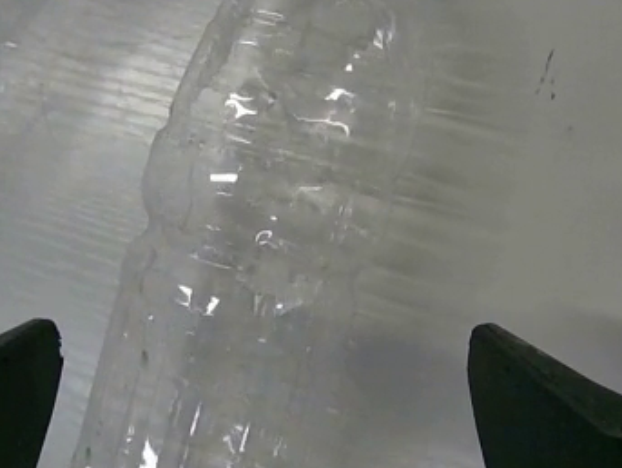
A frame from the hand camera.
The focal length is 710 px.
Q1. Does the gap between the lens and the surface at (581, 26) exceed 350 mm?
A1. no

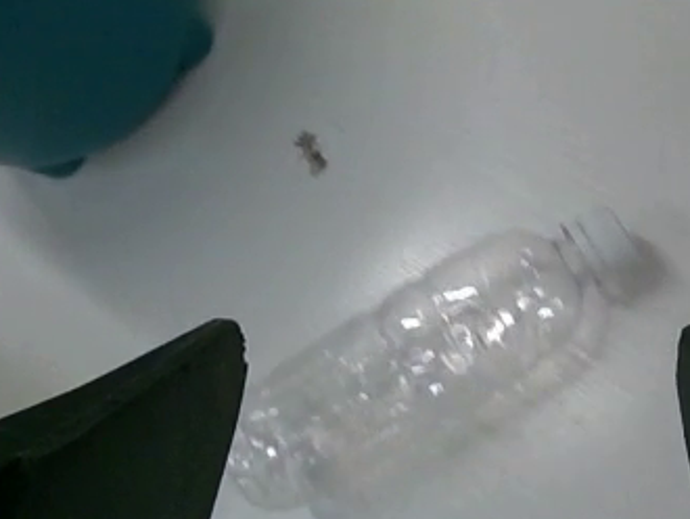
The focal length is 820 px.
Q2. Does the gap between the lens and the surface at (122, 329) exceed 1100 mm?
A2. no

